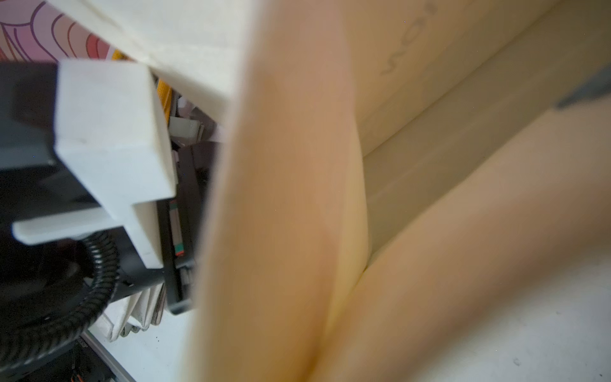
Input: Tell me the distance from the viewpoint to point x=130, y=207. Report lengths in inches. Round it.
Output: 3 inches, roughly.
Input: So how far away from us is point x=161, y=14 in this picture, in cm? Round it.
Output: Close to 6 centimetres.
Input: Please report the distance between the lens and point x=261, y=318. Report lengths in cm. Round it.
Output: Roughly 5 centimetres from the viewpoint.
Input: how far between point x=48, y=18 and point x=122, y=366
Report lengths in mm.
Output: About 688 millimetres apart.
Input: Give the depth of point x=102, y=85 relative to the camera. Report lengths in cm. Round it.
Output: Looks like 6 centimetres.
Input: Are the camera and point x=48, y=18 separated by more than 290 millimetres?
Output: Yes
